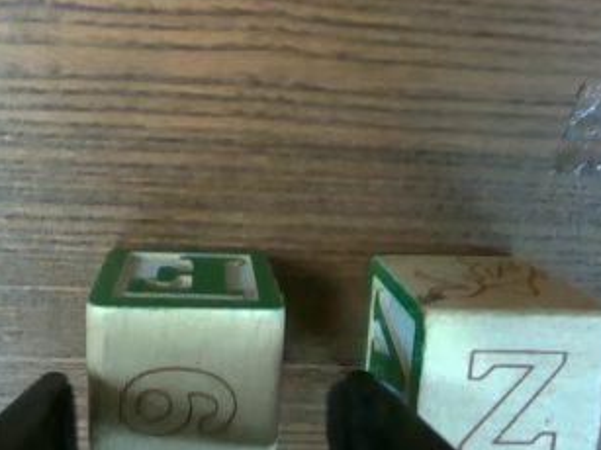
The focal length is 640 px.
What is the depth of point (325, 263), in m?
0.123
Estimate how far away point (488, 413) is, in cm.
9.8
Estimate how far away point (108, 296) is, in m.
0.097
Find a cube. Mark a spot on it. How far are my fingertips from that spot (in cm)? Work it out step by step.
Where the fingertips would meet: pixel (207, 406), depth ~ 9.5 cm
Cube: pixel (186, 308), depth ~ 9.4 cm
Forward = object depth - fingertip depth = 9.4 - 9.5 = -0.1 cm
Right of the fingertips ~ -0.3 cm
Down from the fingertips ~ -1.5 cm
Distance = sqrt(forward**2 + right**2 + down**2) = sqrt((-0.1)**2 + (-0.3)**2 + (-1.5)**2) = 1.5 cm
